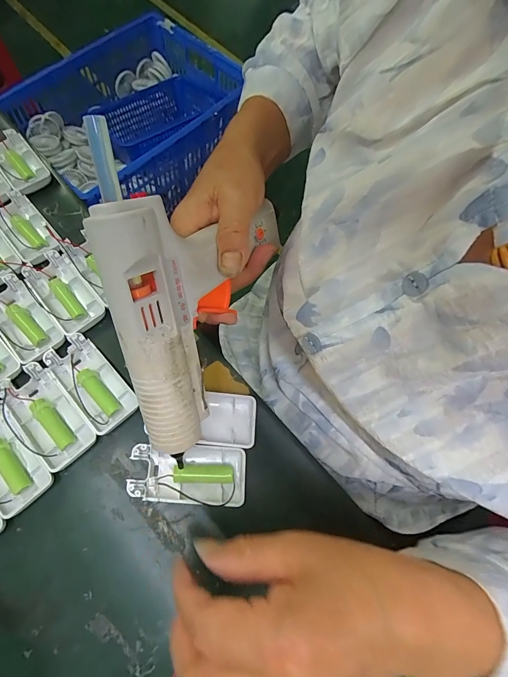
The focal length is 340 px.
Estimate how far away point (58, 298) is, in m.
0.32
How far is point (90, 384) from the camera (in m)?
0.30
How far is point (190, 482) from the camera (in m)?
0.28
